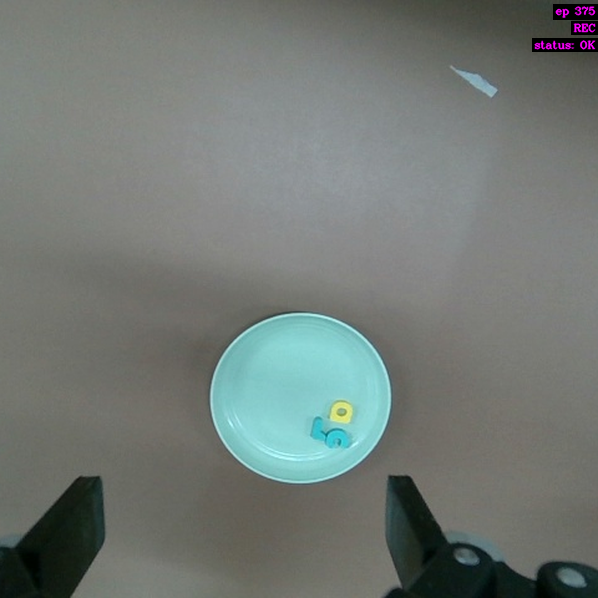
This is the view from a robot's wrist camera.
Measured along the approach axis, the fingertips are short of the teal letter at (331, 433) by 376 mm.
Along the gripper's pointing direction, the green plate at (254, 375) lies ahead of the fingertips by 378 mm.
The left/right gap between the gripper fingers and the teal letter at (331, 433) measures 73 mm to the right.
